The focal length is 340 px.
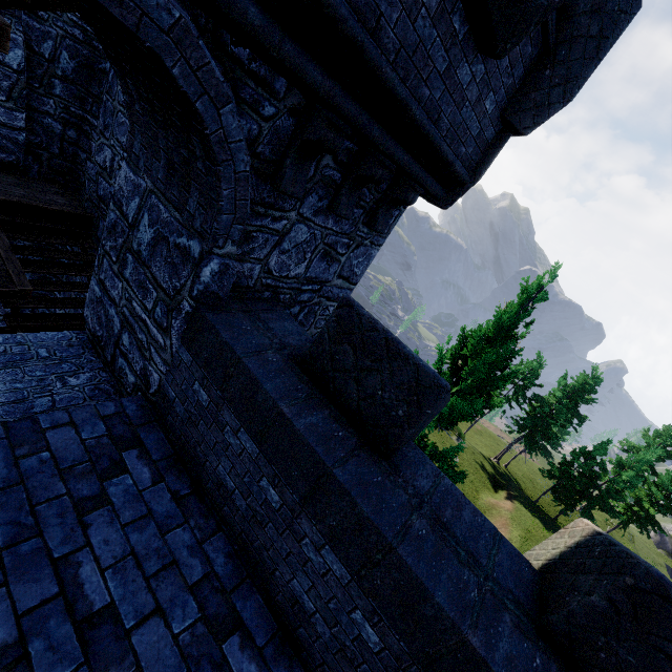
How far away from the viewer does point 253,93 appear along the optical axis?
275 cm

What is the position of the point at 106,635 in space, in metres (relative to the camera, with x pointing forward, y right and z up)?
(2.57, -1.76, -2.30)

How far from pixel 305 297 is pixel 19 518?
3.94 m

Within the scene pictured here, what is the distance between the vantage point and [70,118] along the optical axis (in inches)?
319

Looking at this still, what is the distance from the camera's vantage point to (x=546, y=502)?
1400 inches

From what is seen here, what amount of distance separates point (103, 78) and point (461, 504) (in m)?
10.9

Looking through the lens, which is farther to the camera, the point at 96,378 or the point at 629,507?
the point at 629,507

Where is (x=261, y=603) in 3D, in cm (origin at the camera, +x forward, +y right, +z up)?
(326, -72, -259)

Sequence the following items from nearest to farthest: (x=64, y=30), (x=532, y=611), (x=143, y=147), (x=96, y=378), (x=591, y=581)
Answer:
(x=591, y=581) → (x=532, y=611) → (x=143, y=147) → (x=96, y=378) → (x=64, y=30)

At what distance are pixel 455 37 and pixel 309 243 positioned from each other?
99.6 inches

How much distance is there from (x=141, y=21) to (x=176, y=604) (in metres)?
4.29

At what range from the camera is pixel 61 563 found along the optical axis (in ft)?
9.05

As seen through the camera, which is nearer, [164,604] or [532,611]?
[532,611]

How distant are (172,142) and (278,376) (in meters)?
2.57

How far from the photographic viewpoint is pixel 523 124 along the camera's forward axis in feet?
15.4

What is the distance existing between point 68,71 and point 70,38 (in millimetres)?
647

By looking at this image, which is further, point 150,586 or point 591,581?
point 150,586

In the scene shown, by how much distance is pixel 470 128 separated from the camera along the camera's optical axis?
14.4 ft

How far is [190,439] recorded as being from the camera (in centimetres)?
389

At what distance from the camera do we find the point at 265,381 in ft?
10.5

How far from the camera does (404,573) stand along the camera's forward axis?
8.05 feet

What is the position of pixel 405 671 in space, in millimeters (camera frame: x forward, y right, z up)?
(2506, 521, -2502)

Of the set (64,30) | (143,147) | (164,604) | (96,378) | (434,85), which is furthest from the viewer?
(64,30)
